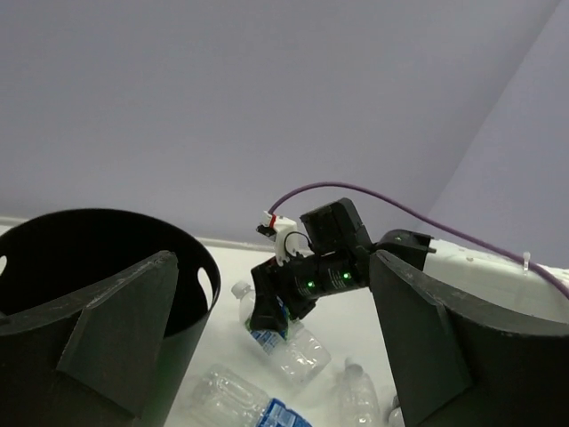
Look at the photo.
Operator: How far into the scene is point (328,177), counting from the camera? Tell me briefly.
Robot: 902 millimeters or so.
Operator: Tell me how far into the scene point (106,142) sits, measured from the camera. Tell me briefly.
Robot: Approximately 675 millimeters.
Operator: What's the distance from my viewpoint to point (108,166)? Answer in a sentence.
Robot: The camera is 701 millimeters from point (108,166).
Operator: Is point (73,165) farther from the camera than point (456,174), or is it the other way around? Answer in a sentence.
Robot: My answer is point (456,174).
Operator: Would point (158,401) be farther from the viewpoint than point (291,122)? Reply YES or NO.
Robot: NO
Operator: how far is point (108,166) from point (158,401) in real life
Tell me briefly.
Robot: Around 525 millimeters, point to point.
